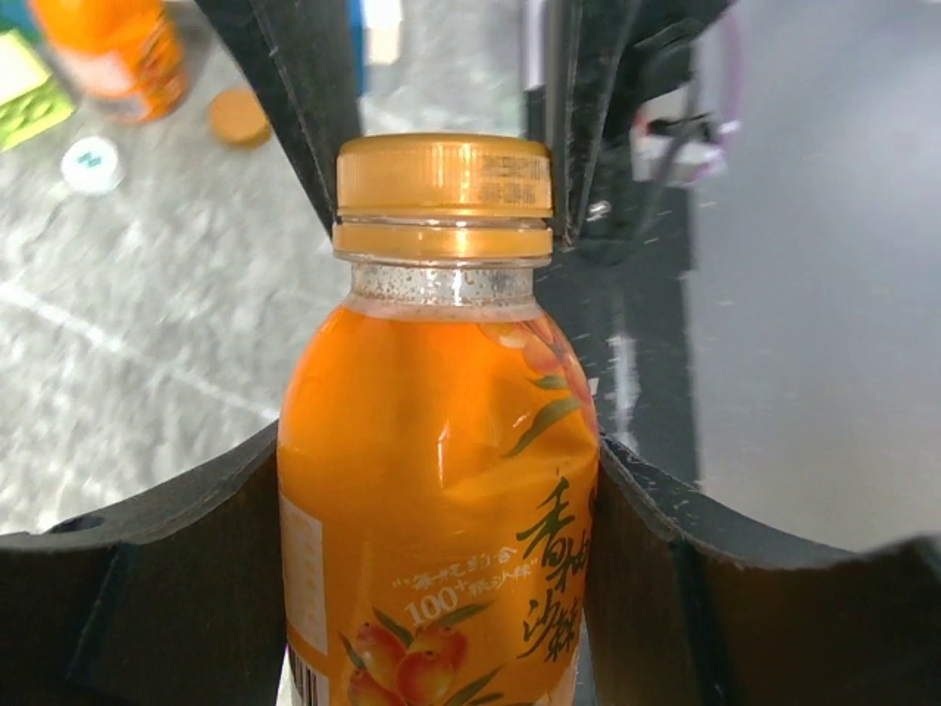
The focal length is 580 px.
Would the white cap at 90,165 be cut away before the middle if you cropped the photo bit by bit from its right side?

No.

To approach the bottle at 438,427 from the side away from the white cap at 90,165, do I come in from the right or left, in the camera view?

Right.

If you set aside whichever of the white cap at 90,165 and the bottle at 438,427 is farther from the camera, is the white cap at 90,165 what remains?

No.

